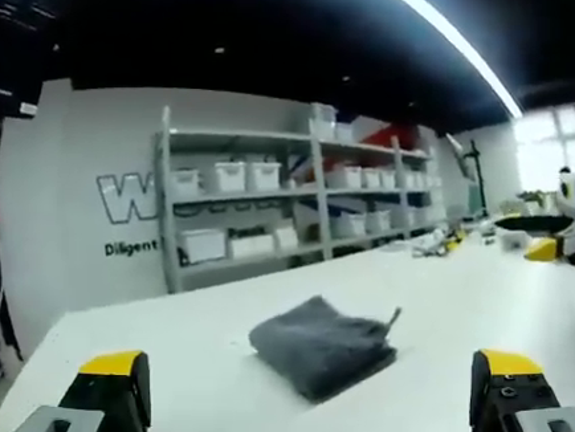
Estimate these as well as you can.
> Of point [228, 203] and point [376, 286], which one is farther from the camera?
point [228, 203]
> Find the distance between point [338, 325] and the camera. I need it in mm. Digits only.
413
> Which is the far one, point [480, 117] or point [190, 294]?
point [480, 117]
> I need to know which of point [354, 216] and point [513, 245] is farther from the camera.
point [354, 216]
